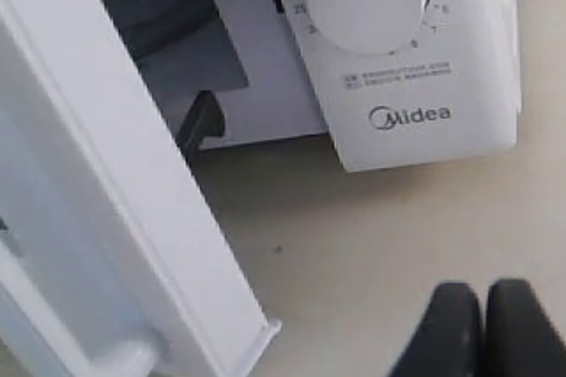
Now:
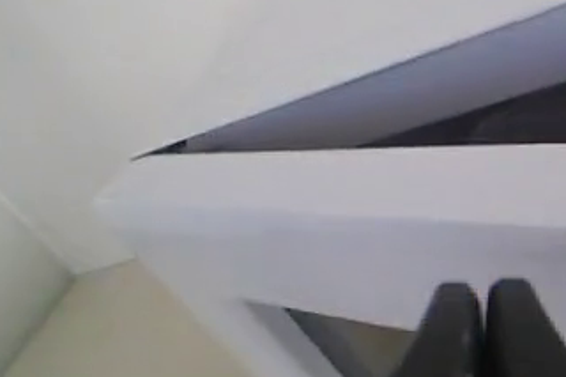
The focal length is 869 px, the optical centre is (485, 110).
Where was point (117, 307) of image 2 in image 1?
out of view
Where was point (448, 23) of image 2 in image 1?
out of view
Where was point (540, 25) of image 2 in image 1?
out of view
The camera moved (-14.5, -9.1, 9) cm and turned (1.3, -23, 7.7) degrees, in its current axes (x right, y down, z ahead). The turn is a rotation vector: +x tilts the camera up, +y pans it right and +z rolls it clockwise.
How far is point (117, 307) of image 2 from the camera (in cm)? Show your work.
Match in image 1: out of view, so can't triangulate
Depth by eye ≈ 88.6 cm
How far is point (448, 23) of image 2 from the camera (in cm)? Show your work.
Match in image 1: out of view, so can't triangulate
Depth by eye ≈ 32.2 cm
